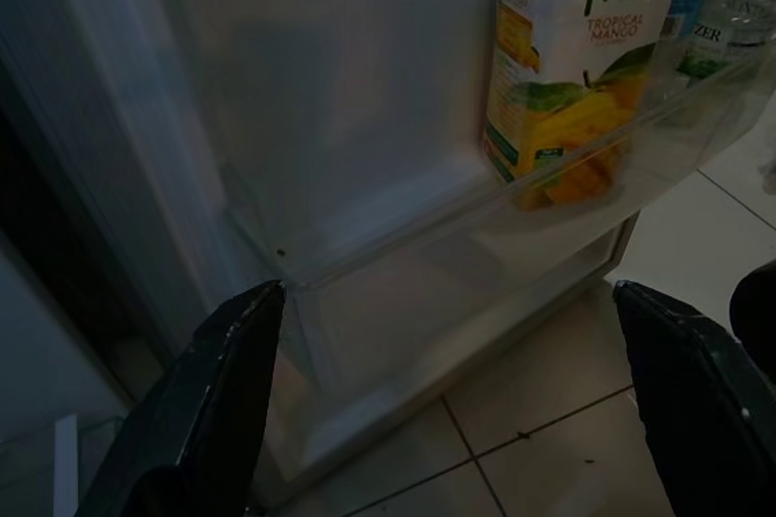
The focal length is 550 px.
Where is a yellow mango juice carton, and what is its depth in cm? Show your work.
Pixel: (575, 55)
Edge pixels: (496, 30), (654, 48)
Span in pixels = sqrt((654 - 496)^2 + (48 - 30)^2) = 159 px
Real span ≈ 8.5 cm
Depth = focal length * real span / span in pixels = 550 * 8.5 / 159 = 29.4 cm
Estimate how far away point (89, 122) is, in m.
0.201
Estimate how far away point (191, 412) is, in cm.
7.1
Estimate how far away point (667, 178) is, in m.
0.409
